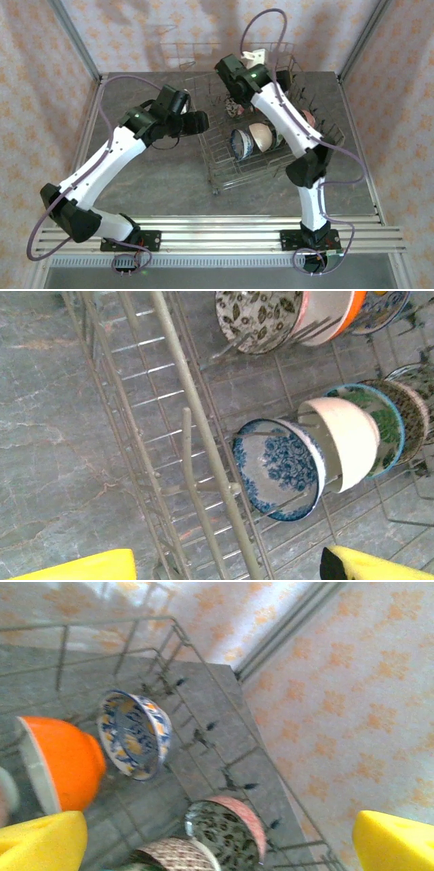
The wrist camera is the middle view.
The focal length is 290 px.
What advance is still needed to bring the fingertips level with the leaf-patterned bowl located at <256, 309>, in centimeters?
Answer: 33.4 cm.
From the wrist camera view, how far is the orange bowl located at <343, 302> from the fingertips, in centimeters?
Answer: approx 31.7 cm
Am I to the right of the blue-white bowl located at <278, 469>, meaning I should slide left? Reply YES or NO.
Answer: NO
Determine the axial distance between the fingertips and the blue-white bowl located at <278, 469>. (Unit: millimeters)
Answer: It's 230 mm.
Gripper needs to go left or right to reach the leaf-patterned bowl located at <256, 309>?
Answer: The answer is right.
